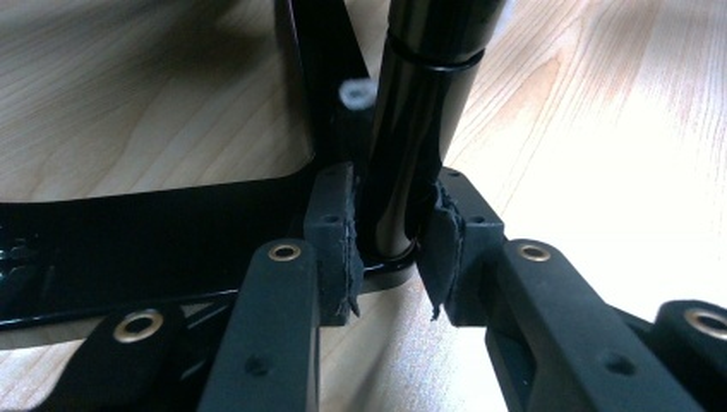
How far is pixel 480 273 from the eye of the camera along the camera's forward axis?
0.081m

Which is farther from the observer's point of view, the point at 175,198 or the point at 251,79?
the point at 251,79

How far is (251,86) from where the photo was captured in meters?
0.164

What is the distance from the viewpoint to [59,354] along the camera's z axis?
9.0cm

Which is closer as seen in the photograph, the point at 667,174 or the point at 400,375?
the point at 400,375

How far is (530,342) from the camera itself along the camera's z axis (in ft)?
0.199

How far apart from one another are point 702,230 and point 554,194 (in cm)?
5.7

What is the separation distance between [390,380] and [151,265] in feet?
0.236

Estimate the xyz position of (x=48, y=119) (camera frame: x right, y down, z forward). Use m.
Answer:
(-0.123, -0.034, 0.145)

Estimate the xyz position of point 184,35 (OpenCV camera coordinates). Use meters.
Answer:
(-0.087, -0.083, 0.180)

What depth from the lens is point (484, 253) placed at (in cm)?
8.0

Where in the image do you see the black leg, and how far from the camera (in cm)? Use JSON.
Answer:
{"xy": [410, 129], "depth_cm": 7.0}

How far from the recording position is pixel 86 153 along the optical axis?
5.39 inches

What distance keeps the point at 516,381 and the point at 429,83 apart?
55mm

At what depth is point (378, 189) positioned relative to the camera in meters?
0.085

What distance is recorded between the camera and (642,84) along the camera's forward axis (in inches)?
7.39

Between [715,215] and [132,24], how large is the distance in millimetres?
271

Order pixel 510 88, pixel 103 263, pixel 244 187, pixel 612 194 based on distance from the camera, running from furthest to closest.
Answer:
1. pixel 510 88
2. pixel 612 194
3. pixel 244 187
4. pixel 103 263
